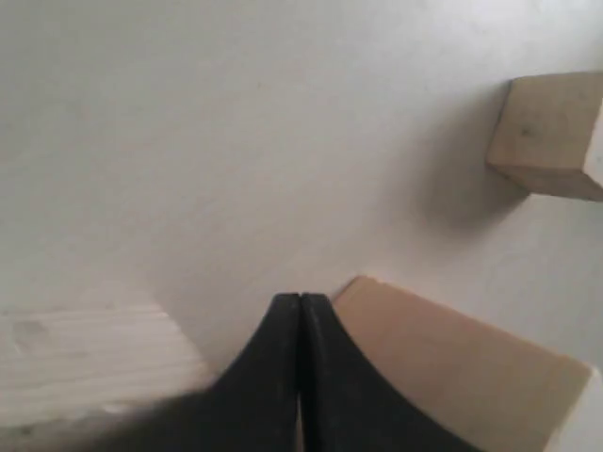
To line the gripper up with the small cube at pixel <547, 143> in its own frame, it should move 9.3 cm right and 3.1 cm up.
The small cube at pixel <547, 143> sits 12.3 cm from the gripper's fingertips.
